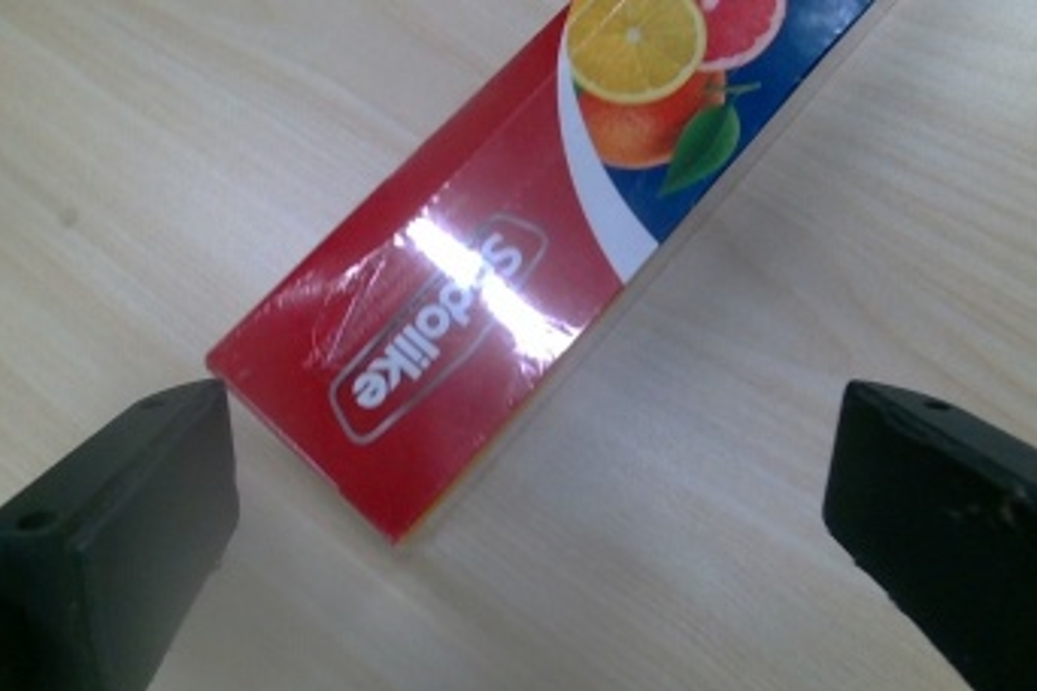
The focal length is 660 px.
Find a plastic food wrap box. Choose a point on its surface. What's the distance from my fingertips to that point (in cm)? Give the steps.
Where the fingertips would meet: pixel (521, 401), depth ≈ 11.2 cm
Plastic food wrap box: pixel (410, 334), depth ≈ 12.9 cm
Ahead = object depth - fingertip depth = 12.9 - 11.2 = 1.7 cm
Right of the fingertips ≈ -2.0 cm
Down from the fingertips ≈ -1.2 cm
Total distance = √(ahead² + right² + down²) = √(1.7² + (-2.0)² + (-1.2)²) = 2.9 cm
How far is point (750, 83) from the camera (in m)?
0.131
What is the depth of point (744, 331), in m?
0.175
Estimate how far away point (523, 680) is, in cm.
15.6
